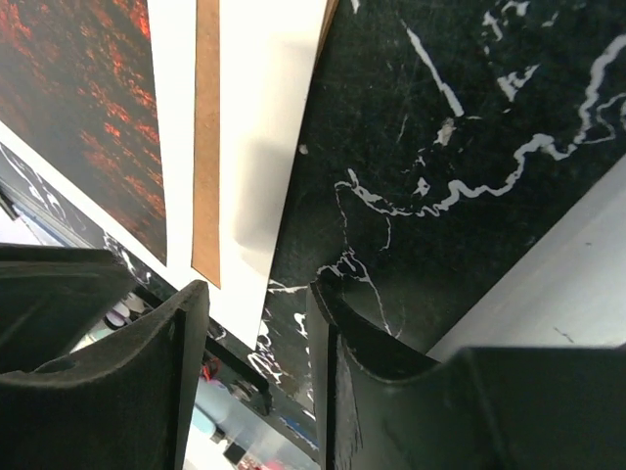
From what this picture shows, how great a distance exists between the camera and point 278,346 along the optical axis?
8.73 inches

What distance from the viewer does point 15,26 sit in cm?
15.3

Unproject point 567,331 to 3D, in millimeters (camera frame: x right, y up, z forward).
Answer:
(54, -21, 95)

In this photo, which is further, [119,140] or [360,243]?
[119,140]

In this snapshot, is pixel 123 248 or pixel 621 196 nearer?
pixel 621 196

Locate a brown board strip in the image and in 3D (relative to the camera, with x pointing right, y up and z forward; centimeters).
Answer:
(206, 137), at (-3.3, 3.0, 12.7)

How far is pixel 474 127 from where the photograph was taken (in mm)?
77

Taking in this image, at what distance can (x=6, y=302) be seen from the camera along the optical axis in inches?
5.90

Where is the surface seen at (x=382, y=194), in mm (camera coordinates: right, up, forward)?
(16, 10, 101)

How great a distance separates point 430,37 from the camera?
0.071 meters

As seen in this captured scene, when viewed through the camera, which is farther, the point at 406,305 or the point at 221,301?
the point at 221,301

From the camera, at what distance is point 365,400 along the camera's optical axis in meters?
0.061

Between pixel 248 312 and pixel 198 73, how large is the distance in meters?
0.131

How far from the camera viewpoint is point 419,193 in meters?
0.095

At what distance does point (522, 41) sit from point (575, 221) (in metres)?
0.032

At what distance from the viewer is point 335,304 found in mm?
116

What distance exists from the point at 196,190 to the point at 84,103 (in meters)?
0.060
